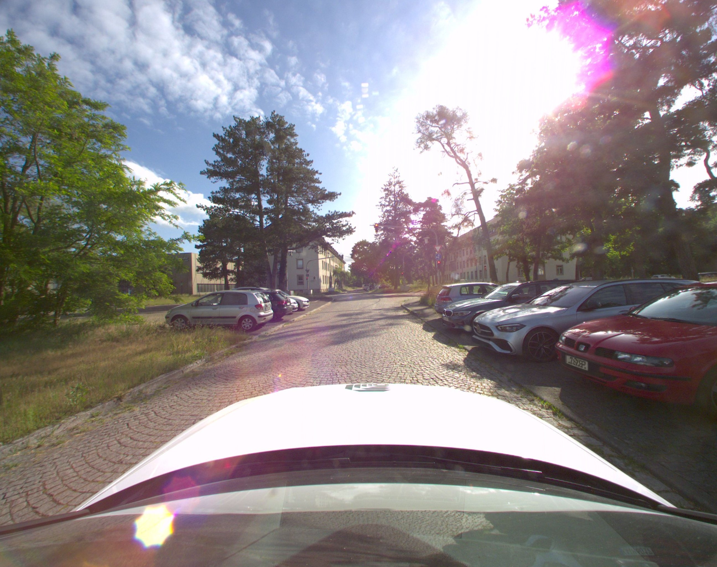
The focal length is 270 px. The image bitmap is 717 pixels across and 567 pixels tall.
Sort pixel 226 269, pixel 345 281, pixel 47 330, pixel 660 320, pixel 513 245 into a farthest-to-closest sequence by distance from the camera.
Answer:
pixel 345 281 → pixel 226 269 → pixel 513 245 → pixel 47 330 → pixel 660 320

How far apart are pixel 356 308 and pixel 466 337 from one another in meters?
10.8

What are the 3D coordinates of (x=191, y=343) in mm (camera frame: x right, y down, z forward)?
(-4411, 1562, 6897)

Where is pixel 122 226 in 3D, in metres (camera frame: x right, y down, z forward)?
(-7.96, -1.81, 8.86)

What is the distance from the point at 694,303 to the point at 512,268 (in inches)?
2377

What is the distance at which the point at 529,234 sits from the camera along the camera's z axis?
11467 mm

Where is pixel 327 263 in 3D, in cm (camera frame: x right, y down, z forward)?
(-954, -484, 7110)

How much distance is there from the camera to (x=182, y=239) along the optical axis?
11.6 meters

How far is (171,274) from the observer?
1028 centimetres

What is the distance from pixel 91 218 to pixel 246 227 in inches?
879

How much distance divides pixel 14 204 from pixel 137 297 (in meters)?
5.56

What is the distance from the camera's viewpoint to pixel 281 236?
3003 centimetres

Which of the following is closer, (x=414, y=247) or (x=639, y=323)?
(x=639, y=323)

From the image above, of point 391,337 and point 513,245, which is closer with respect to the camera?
point 391,337

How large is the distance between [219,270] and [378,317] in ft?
154

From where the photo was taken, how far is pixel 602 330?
3669 millimetres

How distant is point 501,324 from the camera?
5.38 m

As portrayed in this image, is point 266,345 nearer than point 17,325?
Yes

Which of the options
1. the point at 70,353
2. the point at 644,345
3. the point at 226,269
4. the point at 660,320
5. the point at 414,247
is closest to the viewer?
the point at 644,345

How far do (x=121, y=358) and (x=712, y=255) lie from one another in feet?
365

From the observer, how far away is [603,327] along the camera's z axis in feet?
12.3

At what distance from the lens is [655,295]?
4.25m

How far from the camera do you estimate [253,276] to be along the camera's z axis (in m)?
59.3
